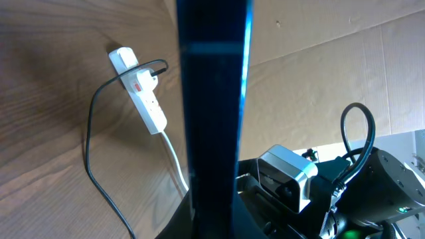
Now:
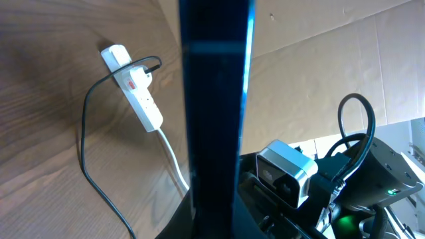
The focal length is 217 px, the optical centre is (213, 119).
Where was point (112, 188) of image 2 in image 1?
[115, 189]
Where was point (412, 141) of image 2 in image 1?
[415, 151]
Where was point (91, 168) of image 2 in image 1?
[95, 168]
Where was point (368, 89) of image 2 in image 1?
[372, 99]
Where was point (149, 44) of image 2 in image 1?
[155, 47]
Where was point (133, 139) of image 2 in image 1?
[136, 141]
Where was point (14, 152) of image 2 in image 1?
[21, 150]
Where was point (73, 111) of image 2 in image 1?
[79, 111]
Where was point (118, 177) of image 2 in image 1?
[121, 178]
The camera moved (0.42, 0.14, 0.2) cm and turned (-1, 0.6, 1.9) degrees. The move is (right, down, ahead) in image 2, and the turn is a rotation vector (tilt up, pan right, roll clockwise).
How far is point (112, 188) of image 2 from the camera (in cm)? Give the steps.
In image 1: (115, 189)
Lens distortion: small
Without the rotation = (115, 189) rotated by (1, -0.6, -1.9) degrees = (115, 188)
Parallax in x = 115 - 112 = 3 px, too small to triangulate
Depth ≈ 38.1 cm
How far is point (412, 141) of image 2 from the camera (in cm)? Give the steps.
In image 1: (415, 151)
Lens distortion: small
Without the rotation = (415, 151) rotated by (1, -0.6, -1.9) degrees = (411, 140)
Parallax in x = 411 - 412 = -1 px, too small to triangulate
Depth ≈ 331.5 cm
